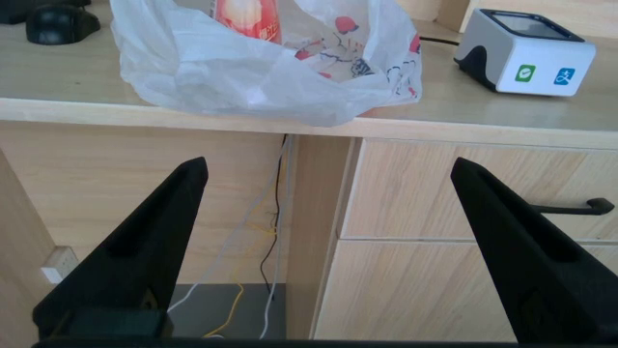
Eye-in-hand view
- Guess how far the spot at [464, 175] is from the lens.
- roughly 121 millimetres
- the depth at the spot at [328, 184]?
- roughly 385 millimetres
- Give the depth of the spot at [120, 16] relative to the camera.
- roughly 258 millimetres
